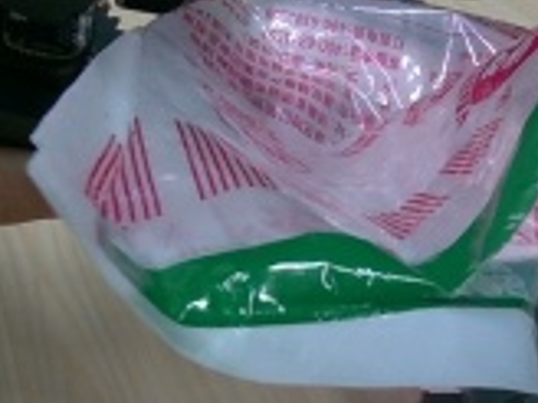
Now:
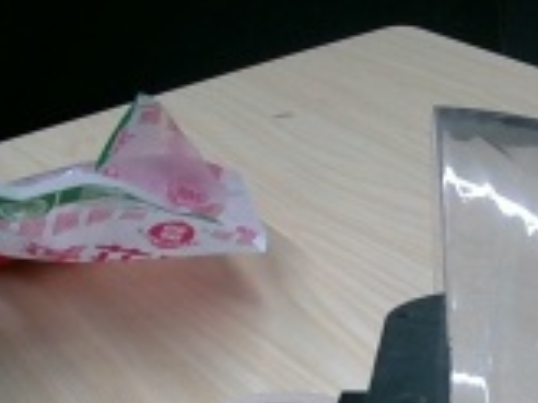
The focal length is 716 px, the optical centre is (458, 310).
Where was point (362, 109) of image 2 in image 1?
out of view
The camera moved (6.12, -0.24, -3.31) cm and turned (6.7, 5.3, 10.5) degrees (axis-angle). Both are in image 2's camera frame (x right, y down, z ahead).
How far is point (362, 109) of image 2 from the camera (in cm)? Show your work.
Same point in image 1: out of view, so can't triangulate
Estimated depth ≈ 55.9 cm
